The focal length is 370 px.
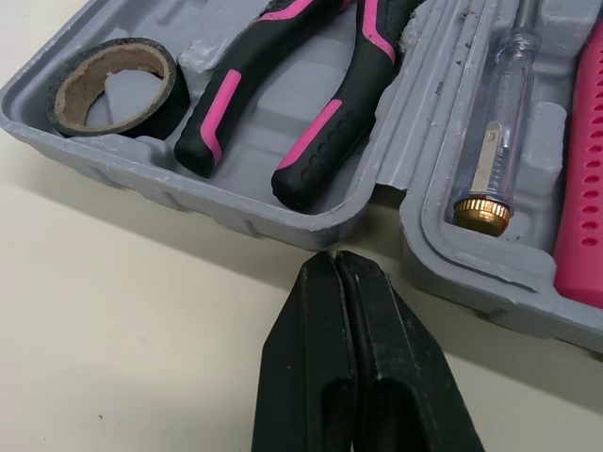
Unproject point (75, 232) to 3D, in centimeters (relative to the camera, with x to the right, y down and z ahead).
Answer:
(-6.8, 0.2, 11.0)

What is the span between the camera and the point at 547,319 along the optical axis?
73 millimetres

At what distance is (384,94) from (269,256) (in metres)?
0.057

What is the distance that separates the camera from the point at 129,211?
11.1cm

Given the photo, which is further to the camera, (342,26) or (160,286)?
(342,26)

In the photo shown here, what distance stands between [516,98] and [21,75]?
0.491 feet

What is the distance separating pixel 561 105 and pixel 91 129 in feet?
0.463

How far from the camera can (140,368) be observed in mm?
92

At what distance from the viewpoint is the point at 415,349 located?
0.064 meters

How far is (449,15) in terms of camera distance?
4.54 inches

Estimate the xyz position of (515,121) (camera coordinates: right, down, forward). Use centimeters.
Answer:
(6.0, -2.9, 10.4)

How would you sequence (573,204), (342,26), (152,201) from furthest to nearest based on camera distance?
(342,26) > (152,201) > (573,204)

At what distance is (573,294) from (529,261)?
11 mm

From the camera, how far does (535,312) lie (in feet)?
0.238

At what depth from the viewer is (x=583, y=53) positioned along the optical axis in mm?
113

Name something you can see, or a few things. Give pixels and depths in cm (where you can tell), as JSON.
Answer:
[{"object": "clear test screwdriver", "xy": [499, 140]}, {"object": "pink-and-black pliers", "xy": [333, 131], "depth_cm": 10.0}, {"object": "black tape roll", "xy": [151, 81], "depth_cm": 12.5}]

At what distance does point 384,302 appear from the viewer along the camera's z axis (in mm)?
73

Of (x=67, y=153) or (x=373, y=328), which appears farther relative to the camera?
(x=67, y=153)
